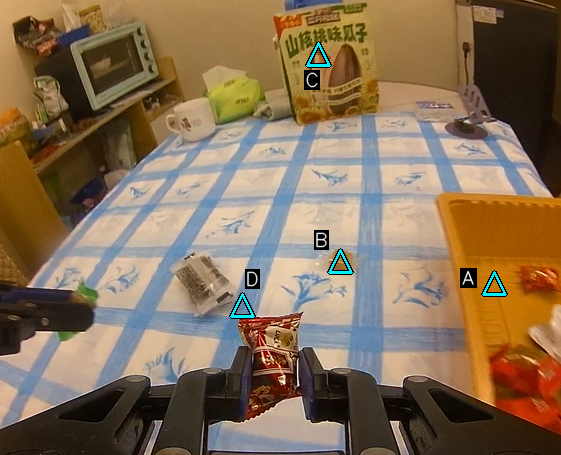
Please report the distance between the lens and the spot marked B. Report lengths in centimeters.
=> About 36.0cm.
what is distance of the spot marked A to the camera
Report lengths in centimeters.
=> About 30.6cm.
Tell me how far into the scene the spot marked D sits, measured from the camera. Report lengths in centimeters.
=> About 34.6cm.
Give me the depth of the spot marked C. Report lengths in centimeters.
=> About 63.9cm.
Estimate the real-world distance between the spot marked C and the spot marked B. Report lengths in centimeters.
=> About 47.6cm.
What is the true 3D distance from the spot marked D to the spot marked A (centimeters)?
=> About 26.2cm.
